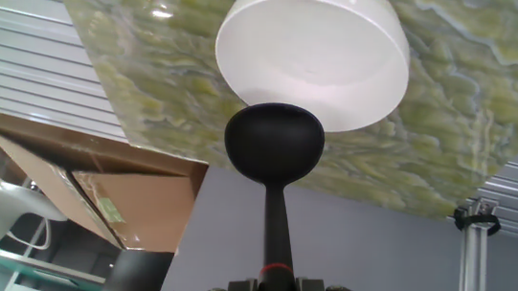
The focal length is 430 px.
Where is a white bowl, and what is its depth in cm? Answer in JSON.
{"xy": [312, 54], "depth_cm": 47.7}
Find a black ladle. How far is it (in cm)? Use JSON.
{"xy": [286, 149], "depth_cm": 30.3}
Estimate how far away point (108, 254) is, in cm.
397.0
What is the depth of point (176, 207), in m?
1.375
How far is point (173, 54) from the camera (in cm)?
56.3
